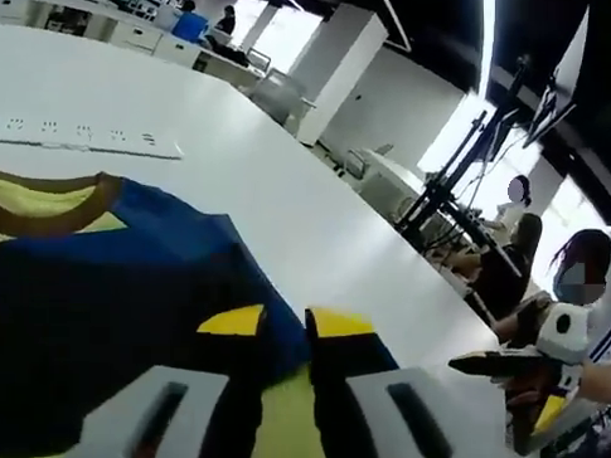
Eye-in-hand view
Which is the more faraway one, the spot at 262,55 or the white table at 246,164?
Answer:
That's the spot at 262,55.
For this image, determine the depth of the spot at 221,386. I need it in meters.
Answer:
Roughly 0.061 m.
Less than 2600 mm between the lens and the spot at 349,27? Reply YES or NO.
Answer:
NO
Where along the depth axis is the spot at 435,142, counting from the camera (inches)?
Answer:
Maybe 162.0 in.
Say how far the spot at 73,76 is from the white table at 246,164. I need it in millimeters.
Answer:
They're about 335 mm apart.
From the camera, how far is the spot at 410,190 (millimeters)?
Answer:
The spot at 410,190 sits about 1700 mm away.
